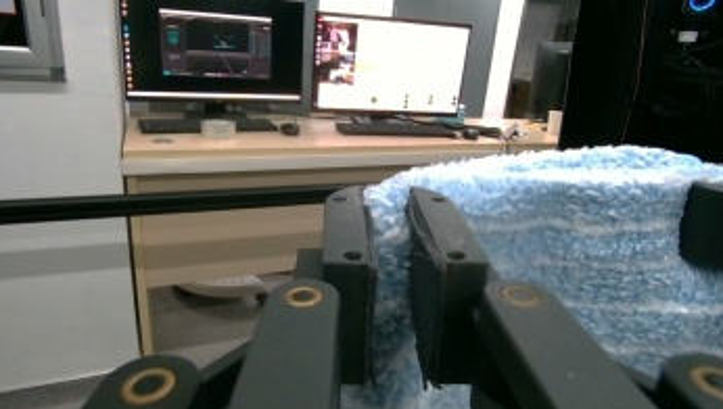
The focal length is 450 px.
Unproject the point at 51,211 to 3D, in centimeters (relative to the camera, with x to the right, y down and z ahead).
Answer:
(-58.4, 1.4, 81.5)

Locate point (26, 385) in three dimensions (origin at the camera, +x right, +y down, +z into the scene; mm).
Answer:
(-915, 494, 1180)

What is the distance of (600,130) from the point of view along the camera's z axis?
1405mm

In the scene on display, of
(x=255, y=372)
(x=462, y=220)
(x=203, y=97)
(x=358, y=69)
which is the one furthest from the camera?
(x=358, y=69)

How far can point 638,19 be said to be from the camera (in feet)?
4.179

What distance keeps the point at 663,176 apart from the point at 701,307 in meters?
0.038

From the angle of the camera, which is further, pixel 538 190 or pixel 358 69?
pixel 358 69

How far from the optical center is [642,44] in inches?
50.75

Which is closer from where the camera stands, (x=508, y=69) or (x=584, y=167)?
(x=584, y=167)

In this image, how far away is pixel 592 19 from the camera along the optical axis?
129.9 centimetres

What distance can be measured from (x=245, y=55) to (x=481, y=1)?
3623 millimetres

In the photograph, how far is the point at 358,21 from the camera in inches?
64.02

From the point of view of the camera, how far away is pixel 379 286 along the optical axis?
0.310ft

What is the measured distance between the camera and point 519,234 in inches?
4.89

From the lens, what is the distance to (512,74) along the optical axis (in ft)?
15.927

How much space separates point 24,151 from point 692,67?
1.765m

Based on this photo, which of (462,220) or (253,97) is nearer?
(462,220)

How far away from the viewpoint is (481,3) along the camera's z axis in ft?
14.666

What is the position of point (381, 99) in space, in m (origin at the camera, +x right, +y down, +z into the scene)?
(0.075, -0.411, 1.765)

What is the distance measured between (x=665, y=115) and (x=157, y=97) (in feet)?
5.213

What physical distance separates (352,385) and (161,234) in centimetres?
130.3

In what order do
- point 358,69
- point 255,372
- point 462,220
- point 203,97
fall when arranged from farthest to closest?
point 358,69 → point 203,97 → point 462,220 → point 255,372

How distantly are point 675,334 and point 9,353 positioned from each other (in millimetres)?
1469
